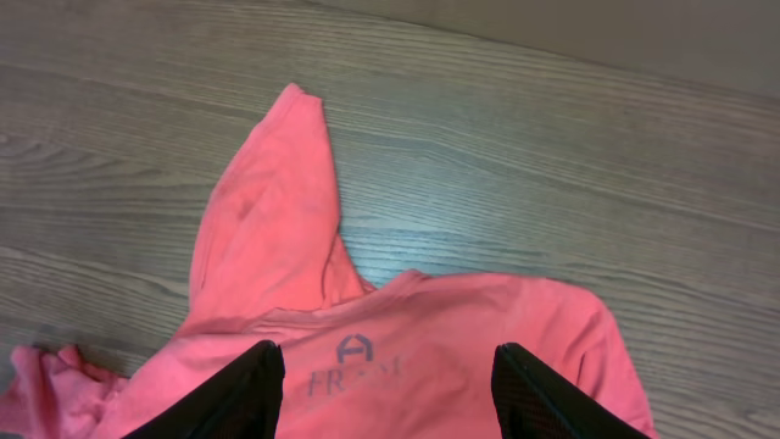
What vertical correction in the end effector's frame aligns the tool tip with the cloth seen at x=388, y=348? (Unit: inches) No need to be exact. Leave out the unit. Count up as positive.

-9

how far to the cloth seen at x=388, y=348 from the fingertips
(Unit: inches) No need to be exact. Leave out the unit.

13

